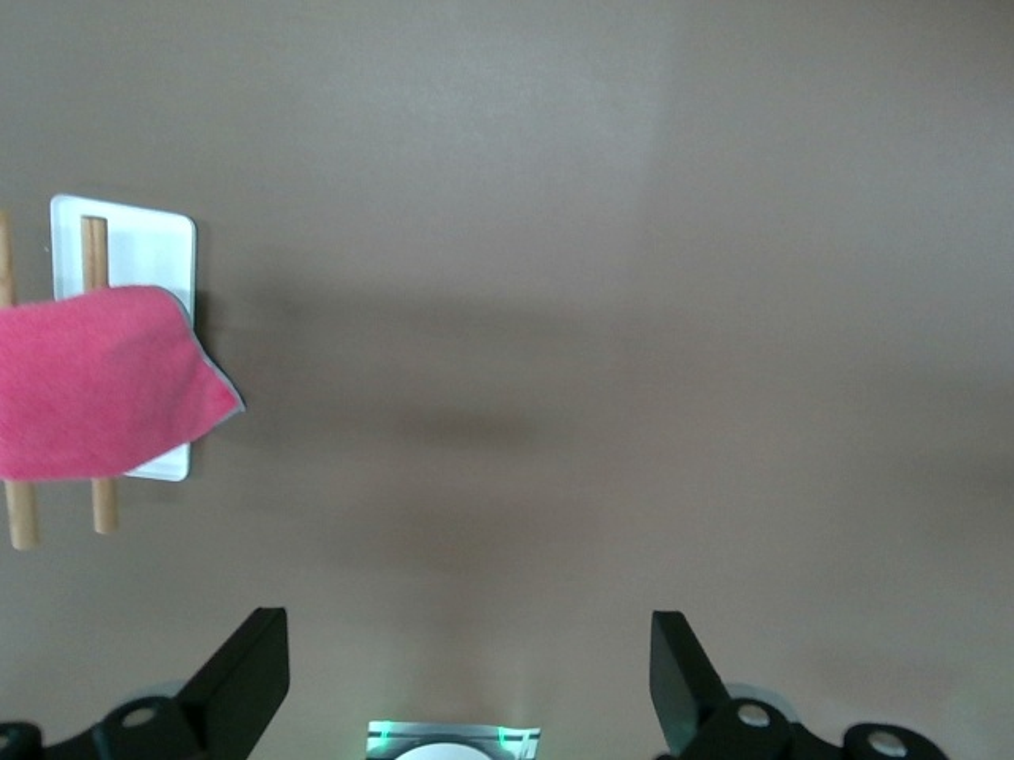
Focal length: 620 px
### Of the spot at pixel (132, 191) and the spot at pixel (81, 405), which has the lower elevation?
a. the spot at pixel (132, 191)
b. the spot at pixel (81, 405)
a

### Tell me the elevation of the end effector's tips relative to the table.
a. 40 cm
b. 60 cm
a

